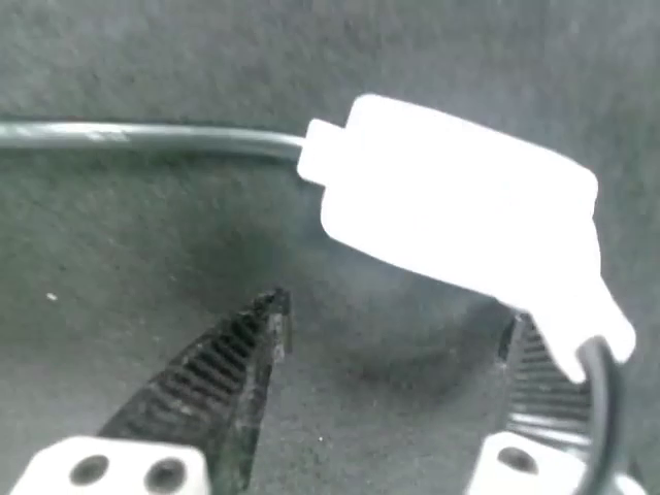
Depth estimate for the white outlet socket at column 454, row 221, please. In cm, please.
About 10cm.
For the spot at pixel column 78, row 392 and the spot at pixel column 586, row 162, whose distance to the camera is larger?
The spot at pixel column 78, row 392 is deeper.
Camera distance of the spot at pixel column 447, row 457? In cm, please.
Approximately 16cm.
How far away does the spot at pixel column 634, row 363 sit from the point where this was shot? In cm, please.
About 14cm from the camera.
Check whether the distance from the camera to the spot at pixel column 259, row 116 is below 4.3cm. Yes or no?
no
